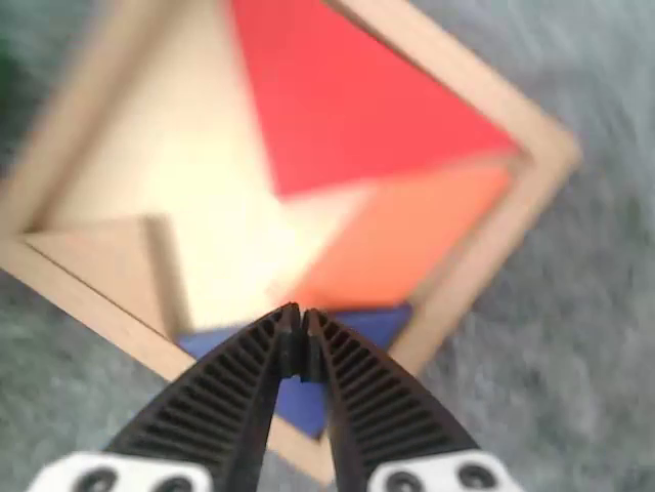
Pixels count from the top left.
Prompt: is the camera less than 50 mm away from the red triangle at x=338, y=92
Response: No.

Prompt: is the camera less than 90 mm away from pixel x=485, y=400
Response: No.

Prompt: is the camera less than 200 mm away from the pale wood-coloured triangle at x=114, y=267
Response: Yes.

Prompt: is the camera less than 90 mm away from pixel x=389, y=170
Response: No.

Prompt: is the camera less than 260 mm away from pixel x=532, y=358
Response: Yes.

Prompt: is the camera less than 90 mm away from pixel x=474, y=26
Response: No.

